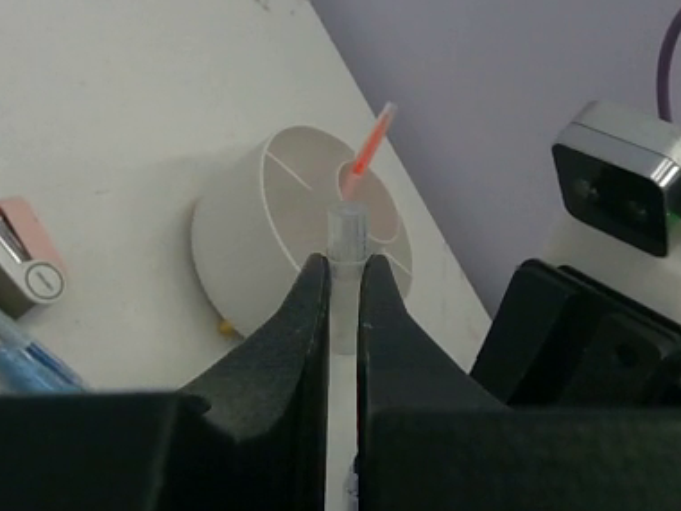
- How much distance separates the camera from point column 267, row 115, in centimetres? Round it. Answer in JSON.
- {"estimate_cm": 64}
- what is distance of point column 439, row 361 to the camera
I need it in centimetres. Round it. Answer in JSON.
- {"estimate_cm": 9}
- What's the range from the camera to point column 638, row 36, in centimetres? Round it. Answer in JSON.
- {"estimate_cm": 67}
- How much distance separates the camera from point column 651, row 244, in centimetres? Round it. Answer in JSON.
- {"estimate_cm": 22}
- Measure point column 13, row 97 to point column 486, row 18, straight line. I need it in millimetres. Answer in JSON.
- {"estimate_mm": 498}
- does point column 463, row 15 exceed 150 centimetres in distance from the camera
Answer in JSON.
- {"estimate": false}
